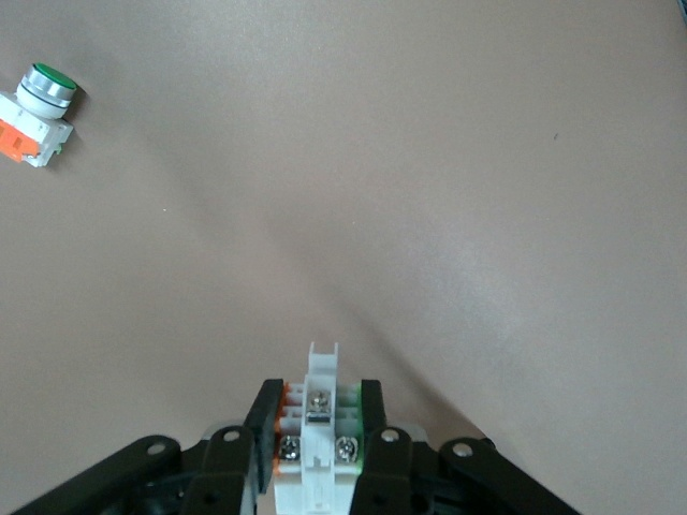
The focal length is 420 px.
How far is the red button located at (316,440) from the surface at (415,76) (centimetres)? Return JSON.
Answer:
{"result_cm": 26.8}
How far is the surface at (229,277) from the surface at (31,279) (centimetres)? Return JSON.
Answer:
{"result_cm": 15.7}
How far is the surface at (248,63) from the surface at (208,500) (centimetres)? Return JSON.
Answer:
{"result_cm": 28.6}
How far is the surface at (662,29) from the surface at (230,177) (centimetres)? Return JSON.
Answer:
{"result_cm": 34.3}
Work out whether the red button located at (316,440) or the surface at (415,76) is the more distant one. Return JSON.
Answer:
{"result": "surface at (415,76)"}
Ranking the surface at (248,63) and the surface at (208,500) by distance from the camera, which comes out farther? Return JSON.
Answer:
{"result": "surface at (248,63)"}
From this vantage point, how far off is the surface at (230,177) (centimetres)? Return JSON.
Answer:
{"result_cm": 31.9}
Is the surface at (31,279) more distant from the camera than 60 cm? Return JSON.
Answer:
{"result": false}
